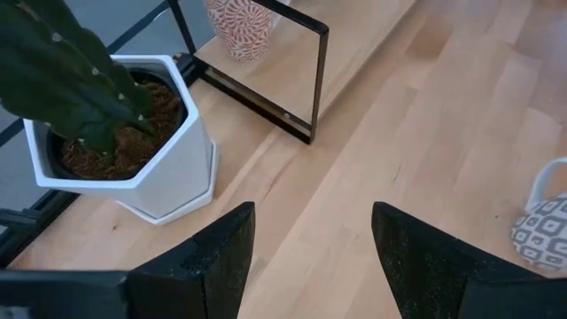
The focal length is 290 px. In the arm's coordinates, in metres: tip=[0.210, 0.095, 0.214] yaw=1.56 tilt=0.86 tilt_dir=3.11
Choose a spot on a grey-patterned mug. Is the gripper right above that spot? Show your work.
Grey-patterned mug: at (540, 227)
Spot straight below the gripper: (293, 284)
Error right in the picture ~ 0.242 m
Error up in the picture ~ 0.045 m
Picture right, in the arm's axes = (cos(yaw), sin(yaw)) = (cos(1.56), sin(1.56)) = (0.011, 1.000)
Picture up, in the arm's axes = (-sin(yaw), cos(yaw)) = (-1.000, 0.011)
Move = error right * picture right + error up * picture up = 0.242 * (0.011, 1.000) + 0.045 * (-1.000, 0.011) = (-0.042, 0.242) m
New position = tip + move = (0.210, 0.095) + (-0.042, 0.242) = (0.168, 0.337) m
Length of the move = sqrt((-0.042)**2 + 0.242**2) = 0.246 m
Lined up (within 0.02 m)? 0.246 >= 0.02, so no
